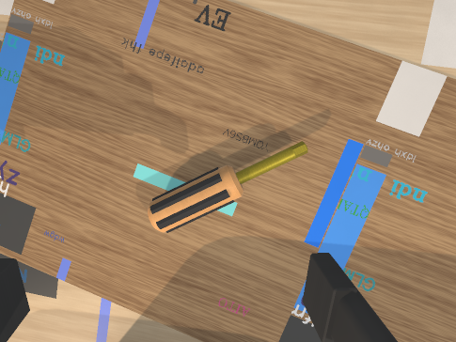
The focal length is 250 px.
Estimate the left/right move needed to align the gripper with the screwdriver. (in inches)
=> right: 0.8 inches
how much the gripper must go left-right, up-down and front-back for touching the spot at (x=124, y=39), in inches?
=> left: 1.8 inches, then up: 4.1 inches, then forward: 5.8 inches
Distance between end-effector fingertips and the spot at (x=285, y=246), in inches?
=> 5.1 inches
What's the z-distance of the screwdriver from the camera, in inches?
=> 6.8 inches
